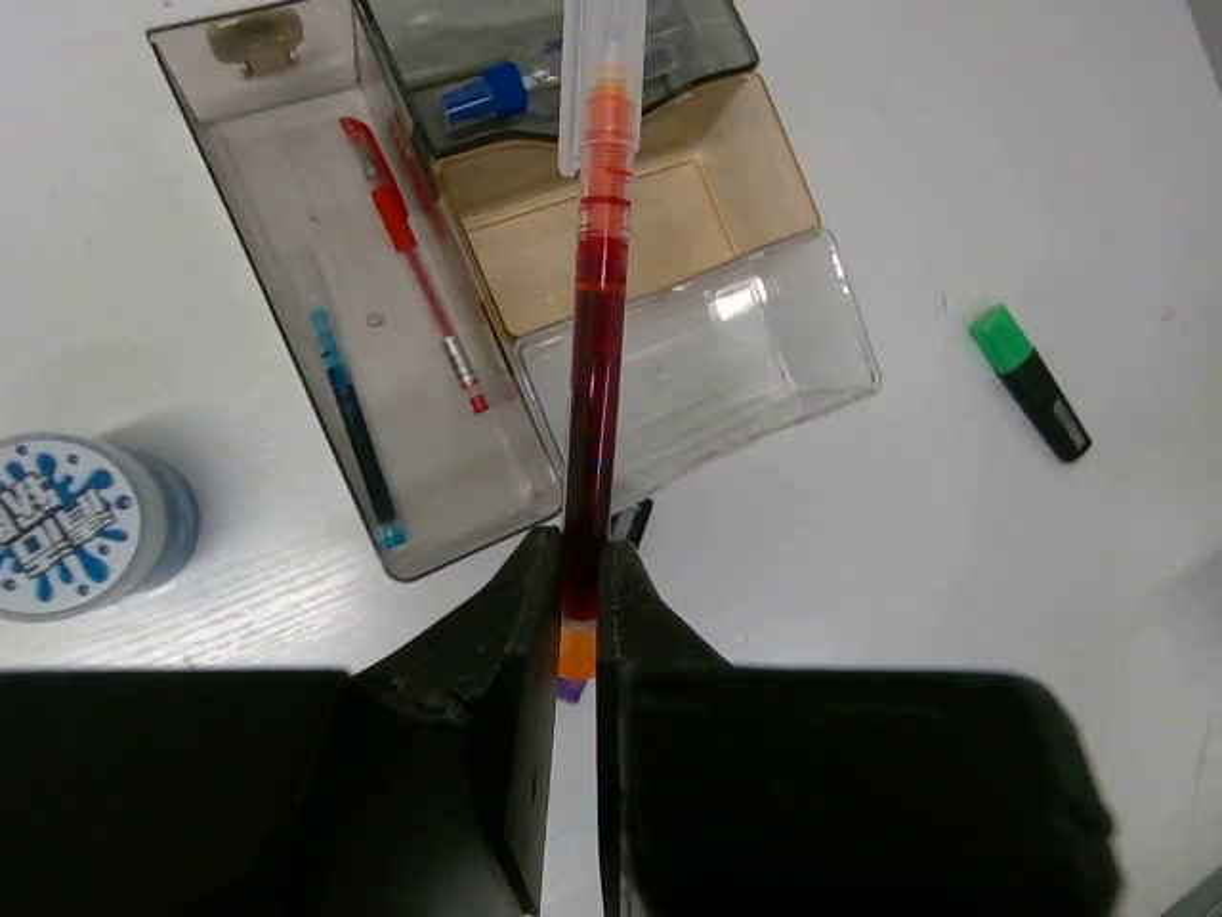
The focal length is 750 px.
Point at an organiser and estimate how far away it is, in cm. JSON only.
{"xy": [745, 339], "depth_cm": 40.2}
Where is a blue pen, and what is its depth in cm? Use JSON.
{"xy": [308, 277], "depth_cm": 34.3}
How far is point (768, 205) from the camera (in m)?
0.369
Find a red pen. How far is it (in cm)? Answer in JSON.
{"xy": [384, 190], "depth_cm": 34.9}
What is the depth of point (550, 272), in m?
0.375
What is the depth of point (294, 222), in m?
0.343
